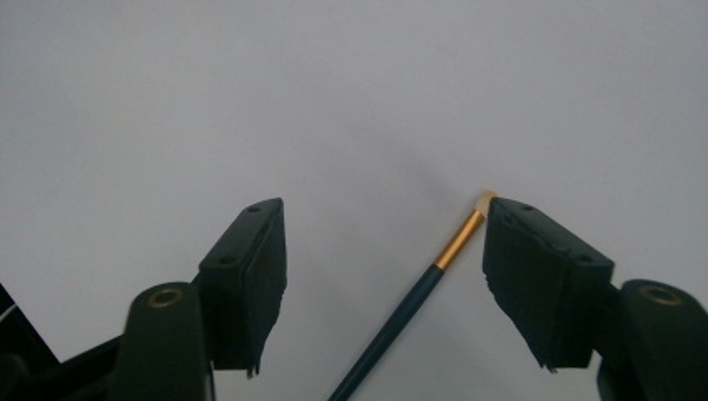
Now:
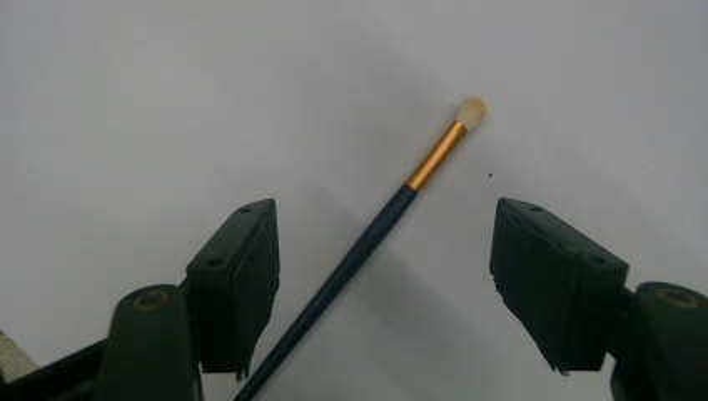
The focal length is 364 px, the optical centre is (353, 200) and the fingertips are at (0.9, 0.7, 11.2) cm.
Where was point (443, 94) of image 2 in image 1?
[462, 187]
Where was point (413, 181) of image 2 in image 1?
[440, 261]
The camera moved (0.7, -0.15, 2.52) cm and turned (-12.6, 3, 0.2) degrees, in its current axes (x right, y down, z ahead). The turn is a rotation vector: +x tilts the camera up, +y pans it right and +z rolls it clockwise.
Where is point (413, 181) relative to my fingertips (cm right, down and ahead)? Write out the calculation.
Match in image 1: (440, 261)
Lens distortion: small
Corrected for the turn = (440, 261) rotated by (12.6, -3, -0.2) degrees = (419, 180)
Parallax in x = 419 - 413 = 6 px, too small to triangulate
Depth ≈ 14.8 cm
Right of the camera = (x - centre x) · depth / focal length = (413 - 353) · 14.8 / 364 = 2.4 cm
Down from the camera = (y - centre y) · depth / focal length = (181 - 200) · 14.8 / 364 = -0.8 cm
From the fingertips = (right, down, depth) - fingertips = (2.4, -0.8, 14.8) - (0.9, 0.7, 11.2) = (1.5, -1.5, 3.6) cm
Between the fingers? no
